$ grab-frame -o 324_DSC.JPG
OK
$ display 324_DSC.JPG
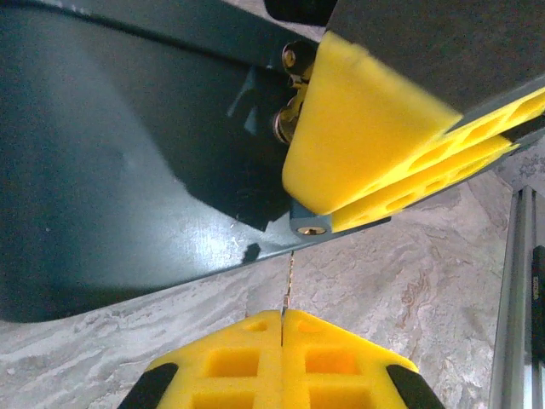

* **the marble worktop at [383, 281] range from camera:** 28.0 cm
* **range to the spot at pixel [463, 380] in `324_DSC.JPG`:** 24.9 cm
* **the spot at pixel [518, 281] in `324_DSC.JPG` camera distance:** 37.3 cm
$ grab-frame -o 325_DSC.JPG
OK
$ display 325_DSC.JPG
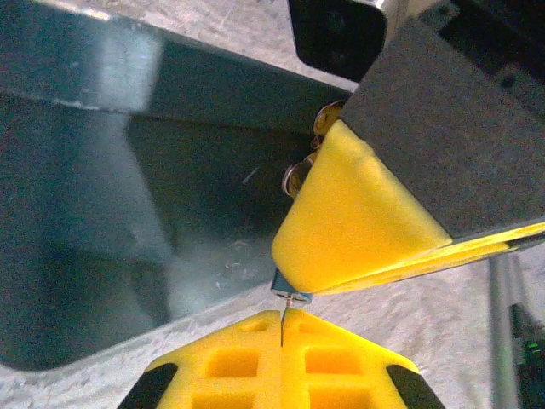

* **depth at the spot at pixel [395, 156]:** 6.0 cm
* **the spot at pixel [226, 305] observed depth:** 18.0 cm
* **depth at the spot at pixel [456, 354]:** 28.9 cm
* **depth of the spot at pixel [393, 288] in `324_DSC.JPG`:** 28.0 cm
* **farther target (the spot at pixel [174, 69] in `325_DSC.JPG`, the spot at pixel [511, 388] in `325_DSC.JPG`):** the spot at pixel [511, 388] in `325_DSC.JPG`
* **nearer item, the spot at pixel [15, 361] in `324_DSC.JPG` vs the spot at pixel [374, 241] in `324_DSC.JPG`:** the spot at pixel [15, 361] in `324_DSC.JPG`
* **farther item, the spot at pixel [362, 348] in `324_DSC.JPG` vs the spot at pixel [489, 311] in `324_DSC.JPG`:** the spot at pixel [489, 311] in `324_DSC.JPG`
